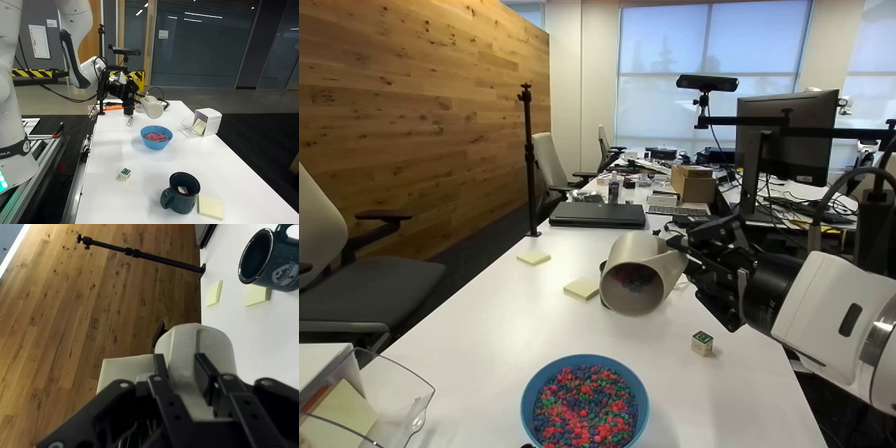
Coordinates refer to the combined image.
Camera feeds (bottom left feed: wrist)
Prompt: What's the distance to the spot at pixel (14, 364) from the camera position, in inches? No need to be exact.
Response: about 60 inches

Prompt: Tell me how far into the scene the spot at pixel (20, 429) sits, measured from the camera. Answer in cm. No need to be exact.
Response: about 141 centimeters

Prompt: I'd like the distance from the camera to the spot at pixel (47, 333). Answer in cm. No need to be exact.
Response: about 165 centimeters

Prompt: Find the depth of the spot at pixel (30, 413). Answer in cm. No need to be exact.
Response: about 145 centimeters

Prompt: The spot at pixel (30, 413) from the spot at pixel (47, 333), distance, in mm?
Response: about 561 millimeters

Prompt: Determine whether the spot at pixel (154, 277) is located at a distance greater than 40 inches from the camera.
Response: yes

